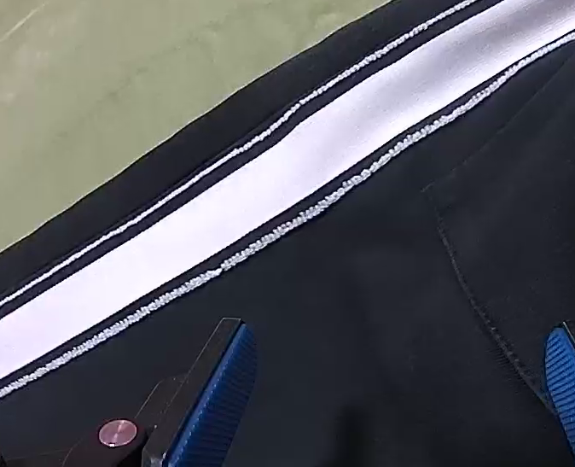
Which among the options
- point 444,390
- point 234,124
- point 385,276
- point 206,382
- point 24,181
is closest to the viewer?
point 206,382

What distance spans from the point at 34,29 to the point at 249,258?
53.7cm

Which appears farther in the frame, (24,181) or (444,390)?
(24,181)

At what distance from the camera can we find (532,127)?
16.6cm

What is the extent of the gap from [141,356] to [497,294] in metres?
0.14

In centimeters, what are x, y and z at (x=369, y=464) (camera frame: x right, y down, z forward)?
(2.2, 7.1, 14.9)

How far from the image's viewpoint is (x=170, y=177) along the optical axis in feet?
0.80

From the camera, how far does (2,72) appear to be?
0.54 meters

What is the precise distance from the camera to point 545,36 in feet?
0.59

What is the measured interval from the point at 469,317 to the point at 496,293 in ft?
0.04

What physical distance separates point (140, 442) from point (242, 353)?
0.04 m

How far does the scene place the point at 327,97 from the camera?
21.5cm

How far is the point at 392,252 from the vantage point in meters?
0.18

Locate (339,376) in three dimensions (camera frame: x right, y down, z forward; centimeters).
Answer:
(1.6, 4.7, 16.8)

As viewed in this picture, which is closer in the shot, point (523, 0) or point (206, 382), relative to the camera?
point (206, 382)

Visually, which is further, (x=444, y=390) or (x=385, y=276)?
(x=385, y=276)

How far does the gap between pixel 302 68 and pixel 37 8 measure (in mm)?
572

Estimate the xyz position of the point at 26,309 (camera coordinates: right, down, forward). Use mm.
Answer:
(-135, 39, 242)

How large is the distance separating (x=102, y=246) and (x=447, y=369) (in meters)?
0.17

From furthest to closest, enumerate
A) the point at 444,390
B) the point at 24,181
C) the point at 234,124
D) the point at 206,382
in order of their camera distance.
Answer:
the point at 24,181, the point at 234,124, the point at 444,390, the point at 206,382

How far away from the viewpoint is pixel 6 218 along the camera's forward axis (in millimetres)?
363

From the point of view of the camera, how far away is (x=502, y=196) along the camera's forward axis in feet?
0.53

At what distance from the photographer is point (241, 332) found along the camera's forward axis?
0.12 m
